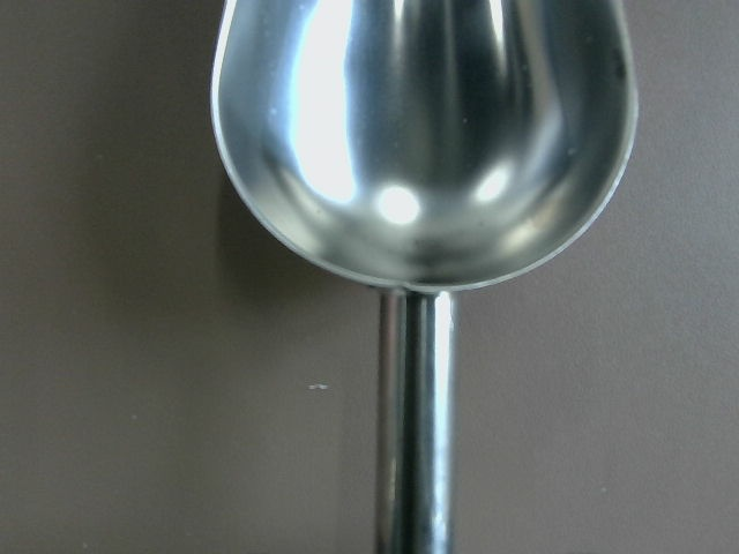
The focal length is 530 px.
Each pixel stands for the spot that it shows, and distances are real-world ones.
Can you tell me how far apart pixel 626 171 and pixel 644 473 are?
0.316 feet

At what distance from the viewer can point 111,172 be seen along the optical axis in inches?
6.44

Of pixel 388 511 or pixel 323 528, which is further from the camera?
pixel 323 528

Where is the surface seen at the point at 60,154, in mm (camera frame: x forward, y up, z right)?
(163, 37, -95)

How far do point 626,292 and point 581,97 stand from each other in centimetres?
6.7

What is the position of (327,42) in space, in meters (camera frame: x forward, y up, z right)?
(0.137, 0.060, -0.011)

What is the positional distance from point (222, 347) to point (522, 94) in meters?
0.114

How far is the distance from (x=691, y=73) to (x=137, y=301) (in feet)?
0.605

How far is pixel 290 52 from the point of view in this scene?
133 millimetres

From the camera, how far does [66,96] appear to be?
0.162 m

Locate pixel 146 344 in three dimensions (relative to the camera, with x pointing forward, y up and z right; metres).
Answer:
(0.167, -0.022, -0.070)

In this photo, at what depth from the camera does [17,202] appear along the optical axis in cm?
16.4

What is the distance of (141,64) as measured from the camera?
0.531ft

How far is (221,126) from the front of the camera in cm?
11.9

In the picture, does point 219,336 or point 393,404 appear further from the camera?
point 219,336

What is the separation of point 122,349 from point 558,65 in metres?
0.149

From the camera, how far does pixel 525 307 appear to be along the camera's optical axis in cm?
16.7

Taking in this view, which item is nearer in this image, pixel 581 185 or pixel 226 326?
pixel 581 185

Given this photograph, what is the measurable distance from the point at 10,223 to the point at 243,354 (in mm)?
82

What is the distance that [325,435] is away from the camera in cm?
16.9

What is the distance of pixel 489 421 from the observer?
0.169 m
